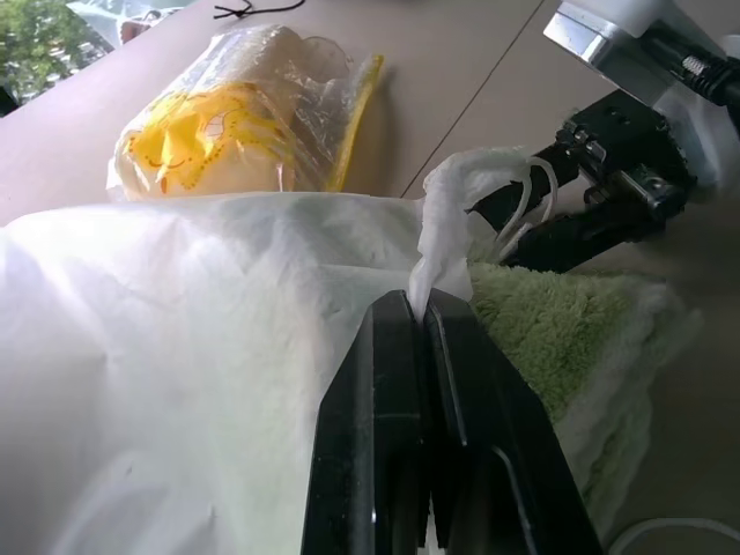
What depth would a depth sensor at the camera report for the spot at pixel (557,156) in mm?
192 mm.
From the camera, how far is the spot at pixel (437,397) in mm?
66 mm.
Measure the spot at pixel (303,232) to the spot at pixel (257,386), straight line. In mm, please.
43 mm.
Estimate the distance between the camera and the spot at pixel (153,229). In mm, please.
159 mm.
